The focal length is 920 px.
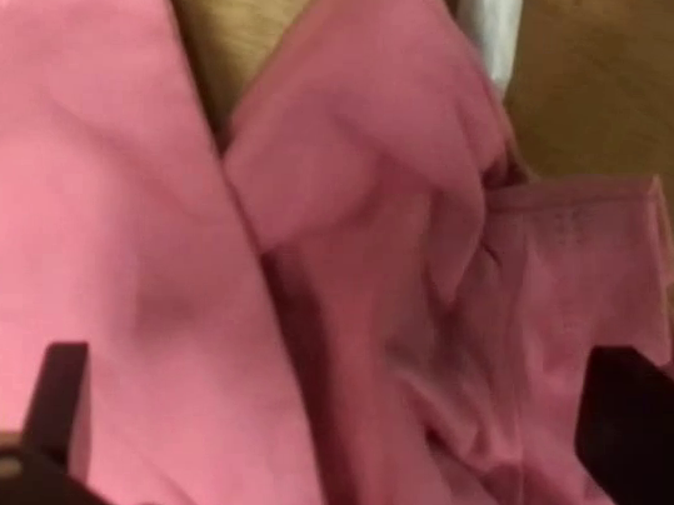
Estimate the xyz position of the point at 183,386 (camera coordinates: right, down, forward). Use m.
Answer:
(-0.032, 0.028, 0.191)

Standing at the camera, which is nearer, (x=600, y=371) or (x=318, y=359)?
(x=600, y=371)

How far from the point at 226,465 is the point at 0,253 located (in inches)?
2.68

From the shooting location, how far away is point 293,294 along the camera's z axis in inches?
7.38

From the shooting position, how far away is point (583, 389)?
0.563ft

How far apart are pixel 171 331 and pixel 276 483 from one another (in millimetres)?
38

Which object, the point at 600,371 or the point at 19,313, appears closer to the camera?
the point at 600,371

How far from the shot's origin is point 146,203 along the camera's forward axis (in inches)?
7.41

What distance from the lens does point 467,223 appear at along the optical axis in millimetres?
179

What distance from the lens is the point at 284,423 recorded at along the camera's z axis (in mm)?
186

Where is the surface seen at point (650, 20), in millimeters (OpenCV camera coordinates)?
(59, -45, 190)

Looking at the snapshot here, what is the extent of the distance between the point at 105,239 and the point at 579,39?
0.103m

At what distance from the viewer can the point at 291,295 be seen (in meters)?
0.188

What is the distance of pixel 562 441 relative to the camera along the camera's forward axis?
192mm

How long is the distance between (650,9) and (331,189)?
6.9 cm

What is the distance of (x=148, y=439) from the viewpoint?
194 mm

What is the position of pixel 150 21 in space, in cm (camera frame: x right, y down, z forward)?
(-3.8, -4.7, 18.3)

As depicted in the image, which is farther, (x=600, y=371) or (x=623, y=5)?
(x=623, y=5)

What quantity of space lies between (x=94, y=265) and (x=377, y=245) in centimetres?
6.0

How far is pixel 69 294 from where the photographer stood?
0.636 feet

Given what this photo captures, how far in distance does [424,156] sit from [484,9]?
0.102 feet
